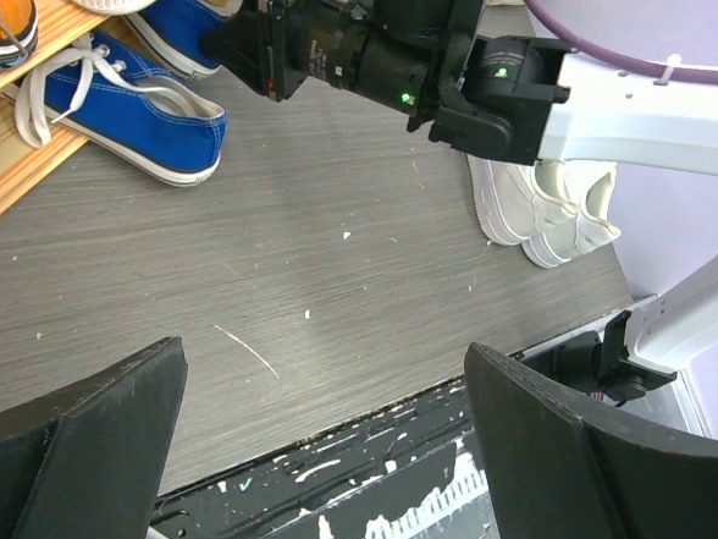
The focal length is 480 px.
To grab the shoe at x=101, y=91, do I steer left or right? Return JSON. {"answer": "left"}
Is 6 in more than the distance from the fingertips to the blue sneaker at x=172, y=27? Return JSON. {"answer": false}
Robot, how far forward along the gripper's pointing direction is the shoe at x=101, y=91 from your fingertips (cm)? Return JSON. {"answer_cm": 29.1}
